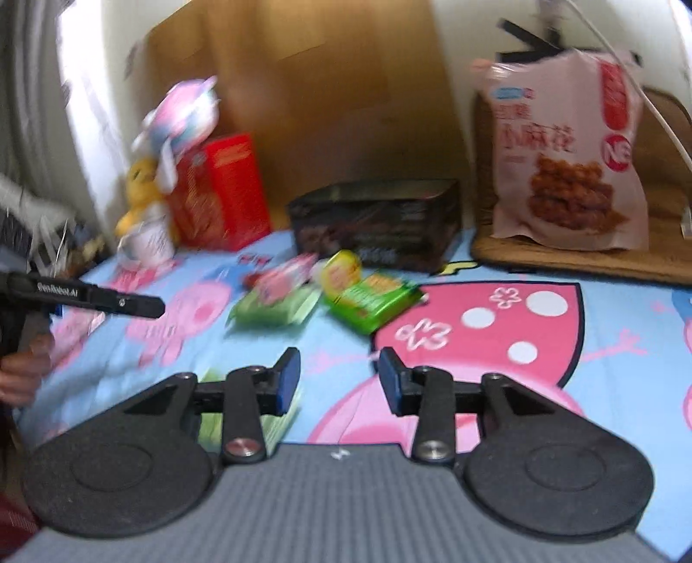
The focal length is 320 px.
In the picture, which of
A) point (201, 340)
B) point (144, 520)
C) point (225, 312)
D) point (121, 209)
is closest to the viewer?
point (144, 520)

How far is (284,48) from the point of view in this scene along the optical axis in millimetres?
428

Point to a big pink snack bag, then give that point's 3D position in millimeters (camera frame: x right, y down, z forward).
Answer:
(571, 156), at (252, -133, 264)

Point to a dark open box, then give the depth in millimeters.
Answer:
(376, 221), 348 millimeters

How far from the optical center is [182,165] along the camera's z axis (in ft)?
1.649

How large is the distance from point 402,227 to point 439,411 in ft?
0.923

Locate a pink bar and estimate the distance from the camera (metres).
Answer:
(288,275), 0.314 metres

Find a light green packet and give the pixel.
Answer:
(281, 422)

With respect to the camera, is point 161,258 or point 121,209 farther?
point 121,209

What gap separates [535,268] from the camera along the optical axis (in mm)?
290

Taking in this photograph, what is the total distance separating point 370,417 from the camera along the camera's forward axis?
190 millimetres

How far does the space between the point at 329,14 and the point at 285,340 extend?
467mm

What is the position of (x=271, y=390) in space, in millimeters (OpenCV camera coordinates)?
(-20, 32, 88)

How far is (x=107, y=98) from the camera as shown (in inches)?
25.79

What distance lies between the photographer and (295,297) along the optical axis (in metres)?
0.300

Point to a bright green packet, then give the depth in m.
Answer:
[374, 301], 0.276 m

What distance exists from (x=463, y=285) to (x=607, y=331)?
0.150 metres

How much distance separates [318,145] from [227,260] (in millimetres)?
241

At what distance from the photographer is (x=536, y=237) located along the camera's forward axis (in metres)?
0.332

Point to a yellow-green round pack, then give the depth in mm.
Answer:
(344,269), 324 mm

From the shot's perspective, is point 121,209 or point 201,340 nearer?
point 201,340

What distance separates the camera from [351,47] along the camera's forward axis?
38.3 cm

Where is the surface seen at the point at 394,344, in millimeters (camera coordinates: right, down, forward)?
(43, 51, 248)
